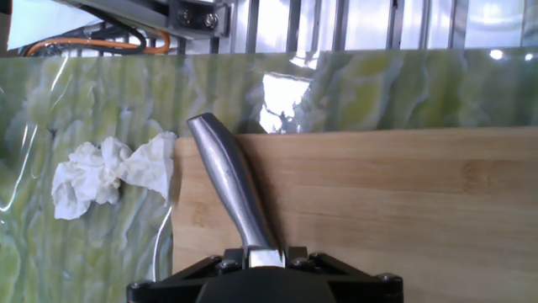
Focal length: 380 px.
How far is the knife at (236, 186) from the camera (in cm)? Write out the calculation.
Real size ≈ 2.9 cm
Edge pixels: (217, 194), (252, 180)
Apparent size = √((252 − 217)² + (194 − 180)²) = 38 px
Depth = focal length × real size / apparent size = 380 × 2.9 / 38 = 29.0 cm
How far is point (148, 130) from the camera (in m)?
0.38
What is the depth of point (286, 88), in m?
0.30
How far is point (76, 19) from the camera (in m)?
0.44
